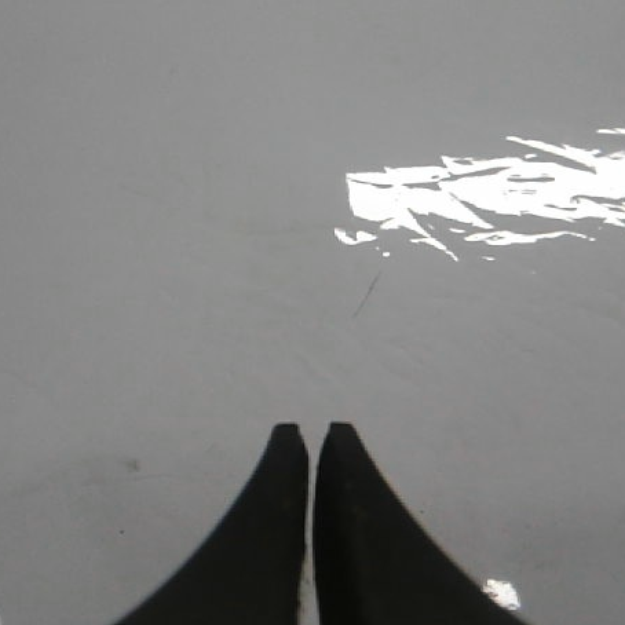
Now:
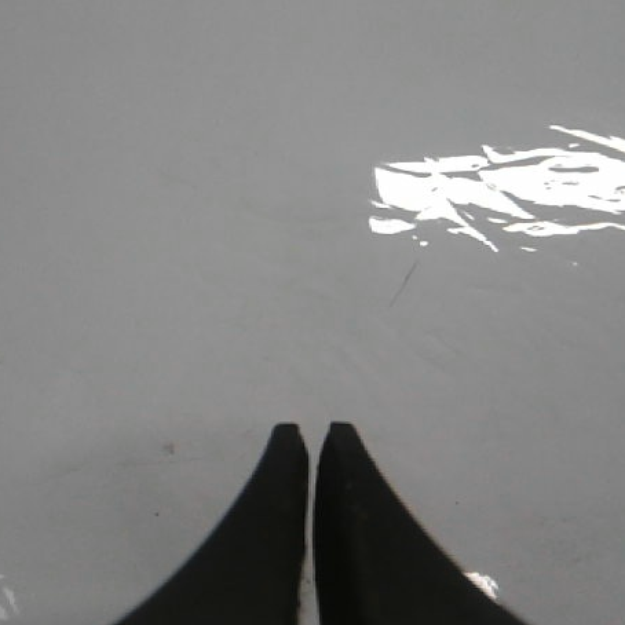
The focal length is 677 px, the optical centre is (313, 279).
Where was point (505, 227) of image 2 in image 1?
[466, 237]
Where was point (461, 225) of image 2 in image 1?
[423, 235]
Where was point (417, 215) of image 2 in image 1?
[380, 226]
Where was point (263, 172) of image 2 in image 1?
[226, 185]
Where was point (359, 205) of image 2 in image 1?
[324, 217]
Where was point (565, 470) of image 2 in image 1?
[526, 475]
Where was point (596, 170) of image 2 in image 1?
[552, 179]
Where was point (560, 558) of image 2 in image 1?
[523, 563]
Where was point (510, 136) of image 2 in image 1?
[468, 147]
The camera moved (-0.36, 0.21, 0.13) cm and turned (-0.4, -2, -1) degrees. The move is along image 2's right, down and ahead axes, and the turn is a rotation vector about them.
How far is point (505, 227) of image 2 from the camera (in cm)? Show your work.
In image 1: (466, 237)
Lens distortion: small
Corrected for the turn = (466, 237) rotated by (0.4, 2, 1) degrees = (492, 235)
Parallax in x = 492 - 505 = -13 px
Pixels from centre = 492 - 313 = 179 px
Depth = (focal length * move right - pixels from centre * move ahead) / parallax = (677 * (-0.36) - 179 * 0.13) / (-13) = (-243.72 - 23.27) / (-13) = -266.99 / (-13) = 20.5 cm
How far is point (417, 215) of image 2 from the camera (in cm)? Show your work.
In image 1: (380, 226)
Lens distortion: small
Corrected for the turn = (380, 226) rotated by (0.4, 2, 1) degrees = (405, 222)
Parallax in x = 405 - 417 = -12 px
Pixels from centre = 405 - 313 = 92 px
Depth = (focal length * move right - pixels from centre * move ahead) / parallax = (677 * (-0.36) - 92 * 0.13) / (-12) = (-243.72 - 11.96) / (-12) = -255.68 / (-12) = 21.3 cm
